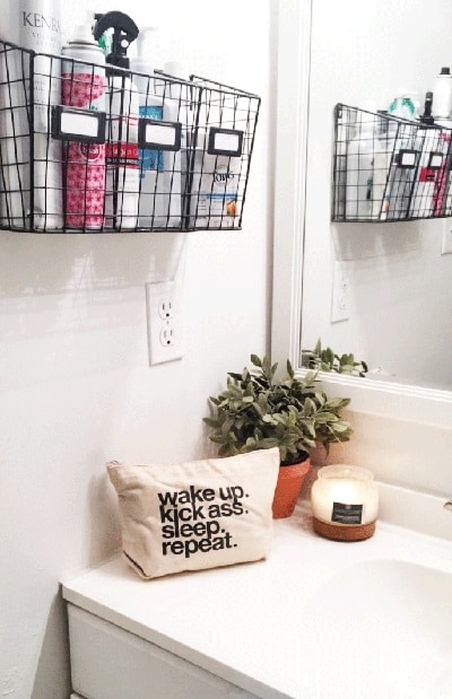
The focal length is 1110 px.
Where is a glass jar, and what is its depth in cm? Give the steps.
Location: (345, 500)
Endpoints: (338, 464), (350, 539)
Size in pixels = sqrt((350 - 338)**2 + (539 - 464)**2) = 76 px
Real size ~ 10.7 cm
Distance from the camera = focal length * real size / size in pixels = 1110 * 10.7 / 76 = 156.3 cm
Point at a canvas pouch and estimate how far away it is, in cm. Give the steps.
Location: (197, 513)
Endpoints: (122, 526), (271, 497)
Size in pixels = sqrt((271 - 122)**2 + (526 - 497)**2) = 152 px
Real size ~ 19.9 cm
Distance from the camera = focal length * real size / size in pixels = 1110 * 19.9 / 152 = 145.3 cm
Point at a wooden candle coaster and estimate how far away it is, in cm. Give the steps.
Location: (344, 531)
Endpoints: (314, 529), (373, 532)
Size in pixels = sqrt((373 - 314)**2 + (532 - 529)**2) = 59 px
Real size ~ 8.2 cm
Distance from the camera = focal length * real size / size in pixels = 1110 * 8.2 / 59 = 154.3 cm
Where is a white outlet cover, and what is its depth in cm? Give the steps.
Location: (164, 321)
Endpoints: (164, 281), (164, 361)
Size in pixels = 361 - 281 = 80 px
Real size ~ 11.0 cm
Distance from the camera = focal length * real size / size in pixels = 1110 * 11.0 / 80 = 152.6 cm
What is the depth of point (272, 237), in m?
1.702
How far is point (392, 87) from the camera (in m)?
1.606
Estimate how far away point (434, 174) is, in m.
1.587
